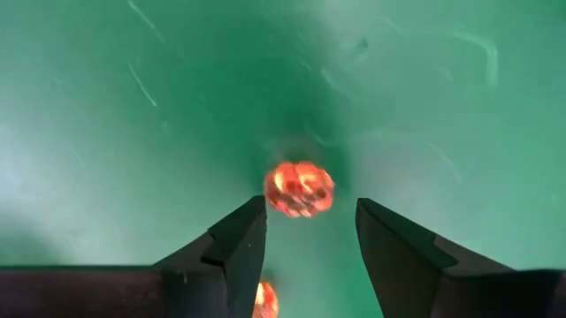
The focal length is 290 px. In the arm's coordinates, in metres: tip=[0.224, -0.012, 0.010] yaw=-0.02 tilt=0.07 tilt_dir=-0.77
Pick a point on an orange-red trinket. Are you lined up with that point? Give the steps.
Orange-red trinket: pixel (301, 187)
Spot straight below the gripper: (313, 208)
Error right in the image ≈ -0.005 m
Error up in the image ≈ 0.009 m
Image right, in the arm's axes = (cos(yaw), sin(yaw)) = (cos(-0.02), sin(-0.02)) = (1.000, -0.020)
Image up, in the arm's axes = (-sin(yaw), cos(yaw)) = (0.020, 1.000)
Move = error right * image right + error up * image up = -0.005 * (1.000, -0.020) + 0.009 * (0.020, 1.000) = (-0.005, 0.009) m
Goal = tip + move = (0.224, -0.012) + (-0.005, 0.009) = (0.219, -0.003) m
Distance to move = sqrt((-0.005)^2 + 0.009^2) = 0.010 m
Lined up (within 0.02 m)? 0.010 < 0.02, so yes
